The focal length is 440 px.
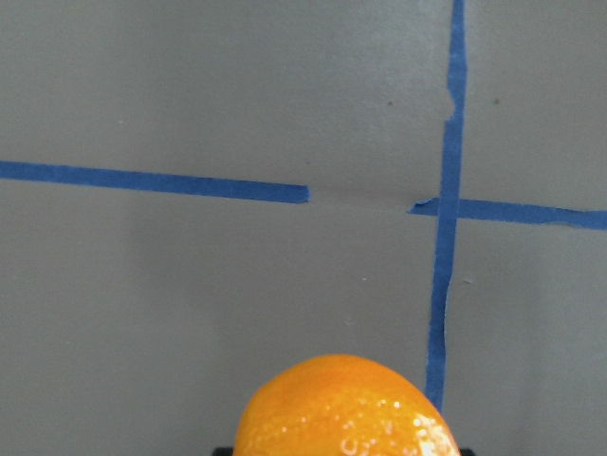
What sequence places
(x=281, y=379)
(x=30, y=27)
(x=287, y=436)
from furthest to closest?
(x=30, y=27), (x=281, y=379), (x=287, y=436)

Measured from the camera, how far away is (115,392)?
0.766 ft

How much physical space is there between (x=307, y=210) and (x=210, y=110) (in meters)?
0.08

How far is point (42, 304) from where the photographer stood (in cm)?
23.8

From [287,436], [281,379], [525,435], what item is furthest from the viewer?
[525,435]

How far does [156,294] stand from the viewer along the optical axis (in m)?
0.23

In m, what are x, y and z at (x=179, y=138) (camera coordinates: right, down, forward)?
(-0.068, -0.048, 0.238)

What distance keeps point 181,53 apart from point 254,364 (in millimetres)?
172

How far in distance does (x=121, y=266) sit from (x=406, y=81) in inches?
7.16

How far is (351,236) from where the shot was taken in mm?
231

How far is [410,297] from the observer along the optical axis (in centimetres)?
22.8

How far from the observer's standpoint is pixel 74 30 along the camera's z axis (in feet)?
0.80

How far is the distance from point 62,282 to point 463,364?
0.712ft

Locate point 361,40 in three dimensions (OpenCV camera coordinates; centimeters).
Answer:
(3.1, -10.0, 23.6)

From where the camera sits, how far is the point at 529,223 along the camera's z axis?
0.23 metres

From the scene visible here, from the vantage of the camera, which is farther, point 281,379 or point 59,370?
point 59,370

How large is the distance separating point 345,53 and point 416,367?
169mm

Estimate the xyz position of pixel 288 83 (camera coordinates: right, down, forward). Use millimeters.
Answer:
(-9, -77, 236)

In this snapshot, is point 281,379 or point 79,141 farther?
point 79,141

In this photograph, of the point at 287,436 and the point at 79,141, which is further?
the point at 79,141

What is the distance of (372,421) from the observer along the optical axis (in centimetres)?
13.0

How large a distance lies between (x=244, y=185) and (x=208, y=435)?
13.3 cm

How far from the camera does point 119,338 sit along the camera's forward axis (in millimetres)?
235
